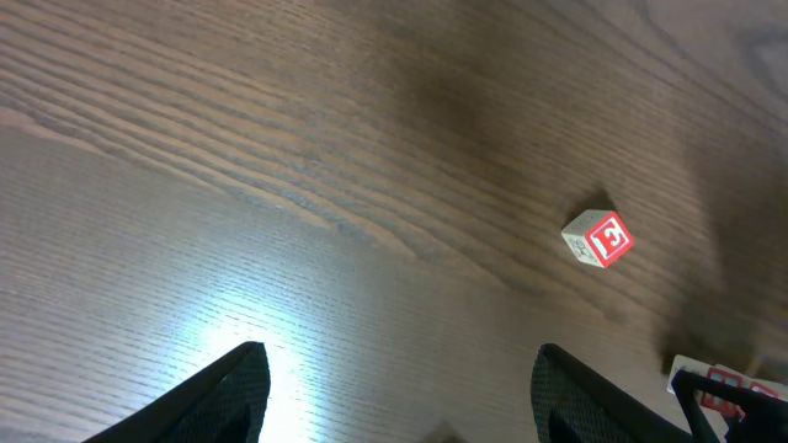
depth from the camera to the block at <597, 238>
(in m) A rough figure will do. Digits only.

0.28

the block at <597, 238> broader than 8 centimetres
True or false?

False.

